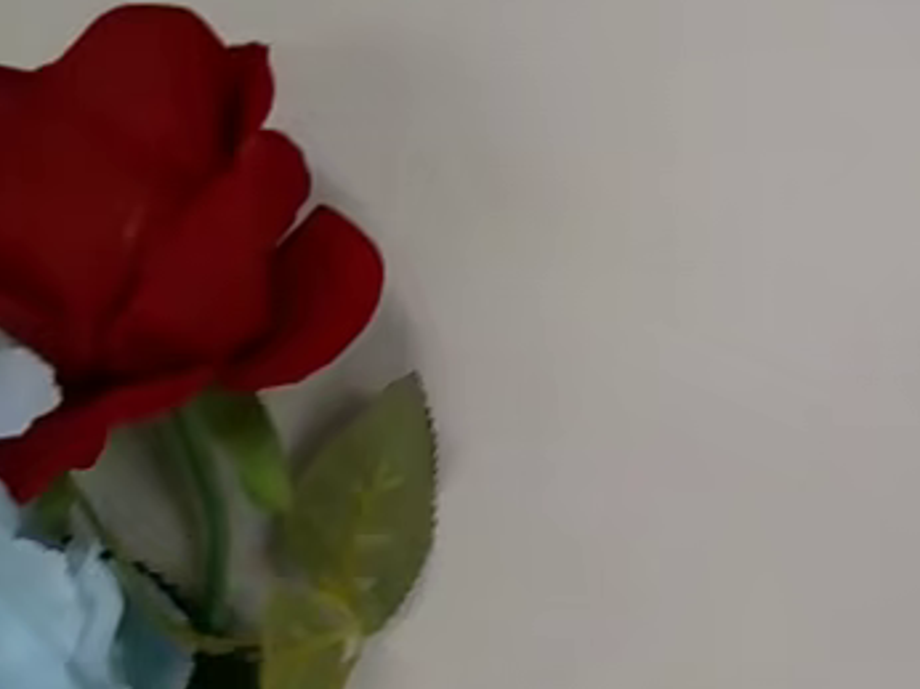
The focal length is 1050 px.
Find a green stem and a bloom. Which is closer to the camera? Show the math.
Green stem: pixel (214, 520), depth ~ 23.1 cm
Bloom: pixel (142, 211), depth ~ 17.4 cm
Compare the depths: 17.4 < 23.1
Answer: bloom
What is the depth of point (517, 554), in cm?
22.8
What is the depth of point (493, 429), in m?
0.23
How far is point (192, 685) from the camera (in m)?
0.22
